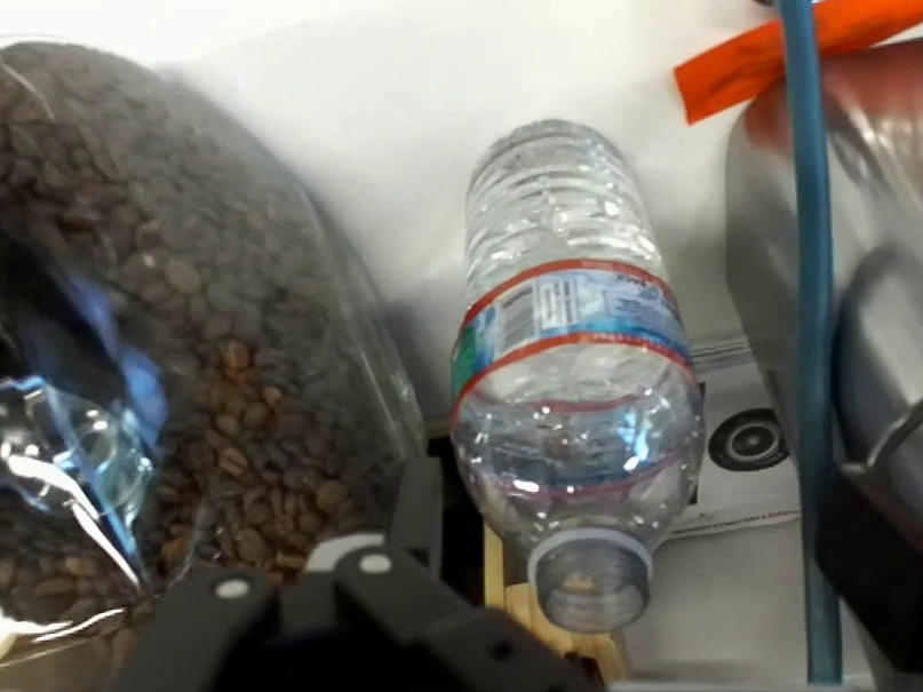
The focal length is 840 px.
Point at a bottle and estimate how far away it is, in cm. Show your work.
Pixel: (574, 332)
Edges: (450, 376), (697, 376)
Size in the image = 697 - 450 = 247 px
Actual size ≈ 6.8 cm
Distance from the camera = focal length · actual size / size in the image = 840 · 6.8 / 247 = 23.1 cm
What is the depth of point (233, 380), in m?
0.248
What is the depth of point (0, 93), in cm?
22.4
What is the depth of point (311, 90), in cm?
30.4
